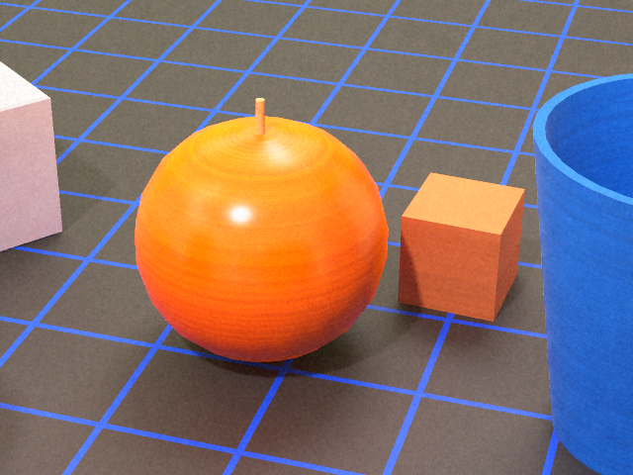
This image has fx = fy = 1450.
Can you tell me whether pixel column 329, row 82 or pixel column 250, row 269 is closer to the camera?
a) pixel column 250, row 269 b) pixel column 329, row 82
a
From this vantage point, how far off is pixel column 596, row 329?
a) 196 millimetres b) 356 millimetres
b
Is the camera more than 600 millimetres away from the block seen at column 460, row 245?
a) Yes b) No
b
Tell me the distance from the camera to pixel column 25, row 188.
a) 964 millimetres b) 1964 millimetres c) 473 millimetres
c
What's the straight distance from the block seen at column 460, row 245 over to pixel column 371, row 345?
a) 76 millimetres b) 40 millimetres
b
